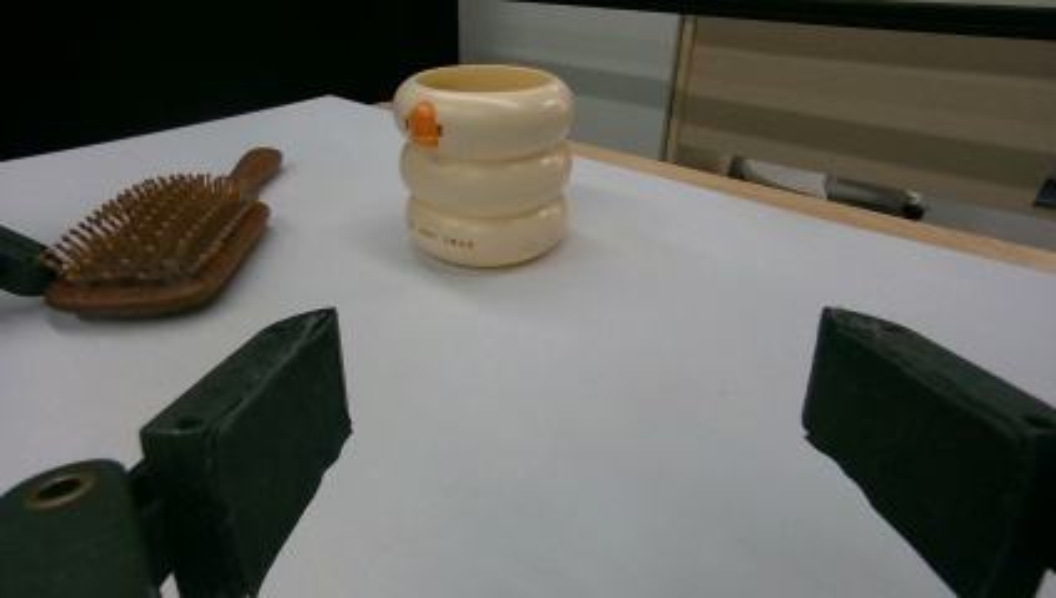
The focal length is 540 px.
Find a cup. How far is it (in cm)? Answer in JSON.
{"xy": [481, 115], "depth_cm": 27.2}
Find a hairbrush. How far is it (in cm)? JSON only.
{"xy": [145, 260], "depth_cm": 27.2}
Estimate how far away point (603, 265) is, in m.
0.33
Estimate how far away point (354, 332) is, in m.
0.27
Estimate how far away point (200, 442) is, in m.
0.06
